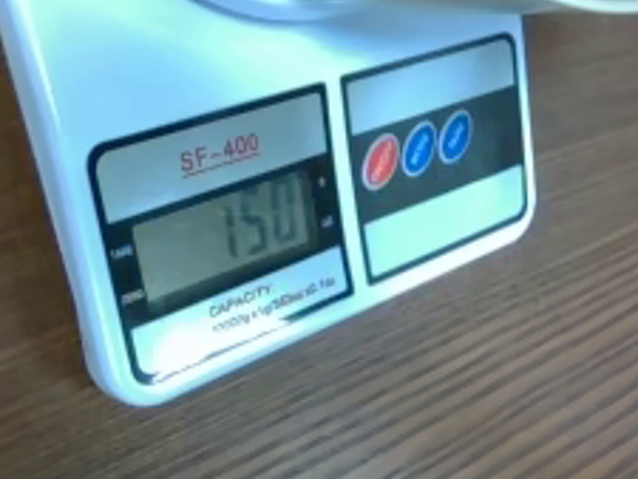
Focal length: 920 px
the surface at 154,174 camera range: 19.8 centimeters
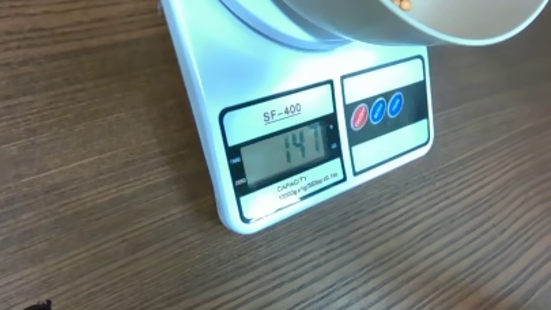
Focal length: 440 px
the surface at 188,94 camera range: 19.3 centimeters
